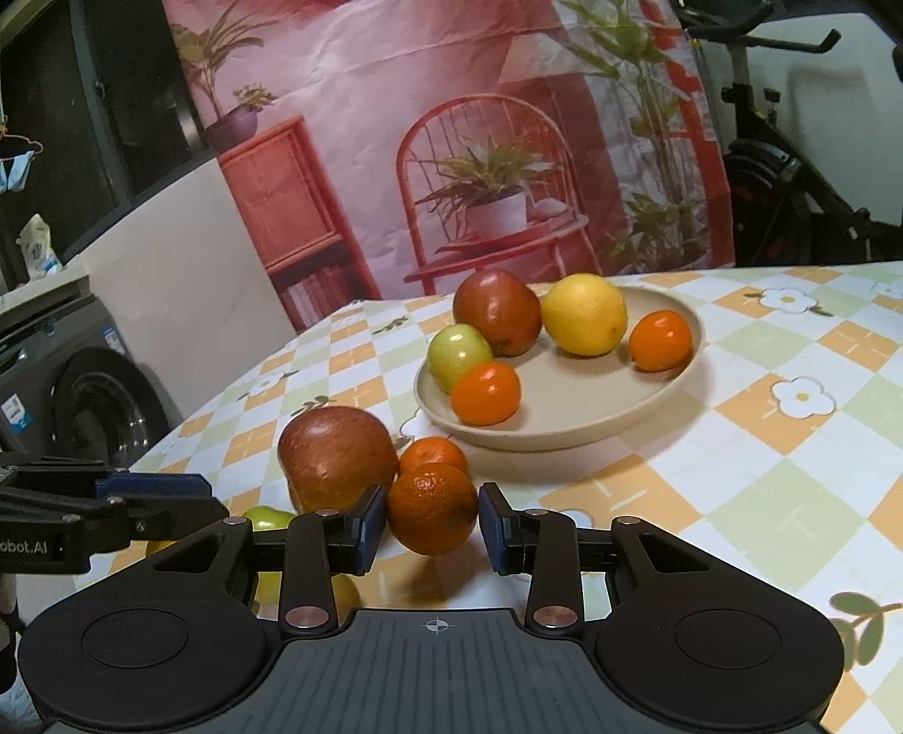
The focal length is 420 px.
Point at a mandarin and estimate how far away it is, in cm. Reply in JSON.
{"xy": [432, 509], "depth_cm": 13.8}
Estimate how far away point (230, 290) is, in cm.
115.4
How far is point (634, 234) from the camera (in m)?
0.942
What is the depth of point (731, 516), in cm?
13.9
